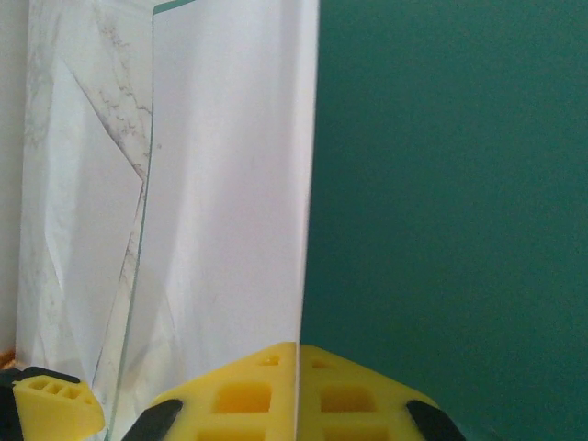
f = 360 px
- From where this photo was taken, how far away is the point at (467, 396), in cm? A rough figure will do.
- 9 centimetres
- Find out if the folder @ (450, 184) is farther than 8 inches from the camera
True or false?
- False
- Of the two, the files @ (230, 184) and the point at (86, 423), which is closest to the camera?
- The files @ (230, 184)
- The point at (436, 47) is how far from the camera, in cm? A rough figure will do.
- 9 centimetres
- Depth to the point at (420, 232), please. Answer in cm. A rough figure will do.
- 9 centimetres
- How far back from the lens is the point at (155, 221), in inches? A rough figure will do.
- 8 inches
